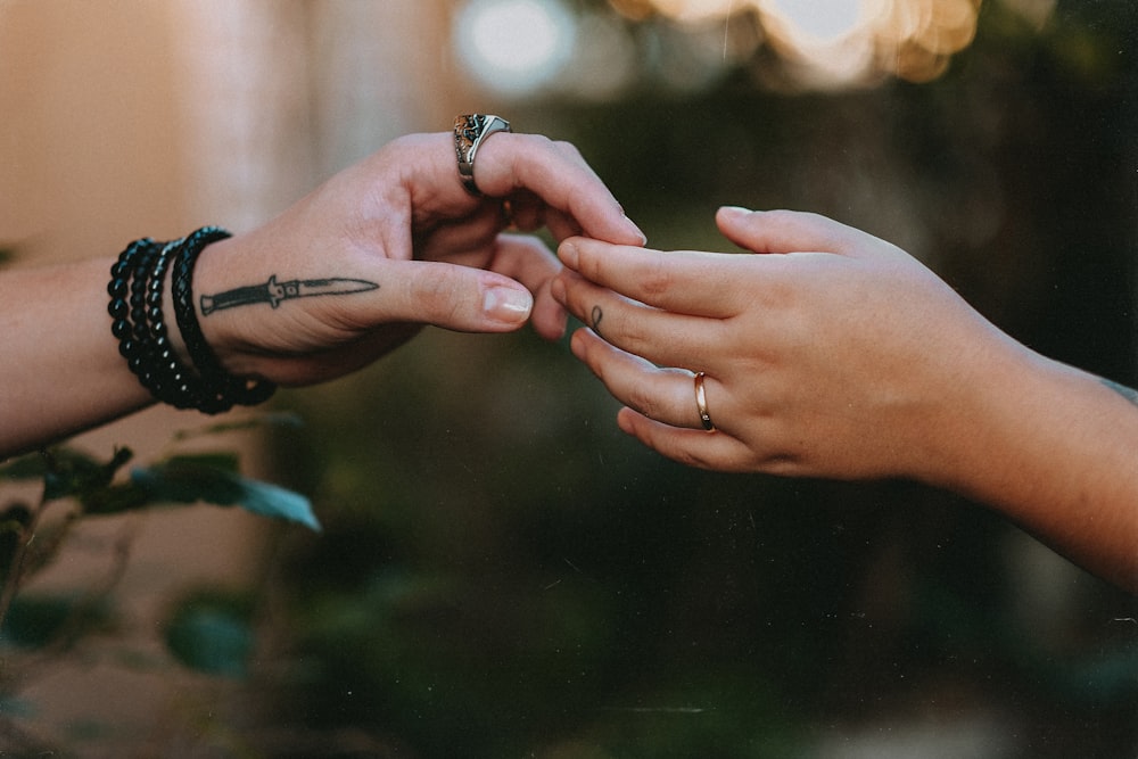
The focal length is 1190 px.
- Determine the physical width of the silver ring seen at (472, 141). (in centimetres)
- Approximately 2.5 cm.
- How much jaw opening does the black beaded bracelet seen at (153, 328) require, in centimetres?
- Approximately 6.4 cm.
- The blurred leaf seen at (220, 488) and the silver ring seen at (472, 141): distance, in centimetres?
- Approximately 14.1 cm.
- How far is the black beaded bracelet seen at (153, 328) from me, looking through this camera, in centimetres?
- Approximately 40.5 cm.
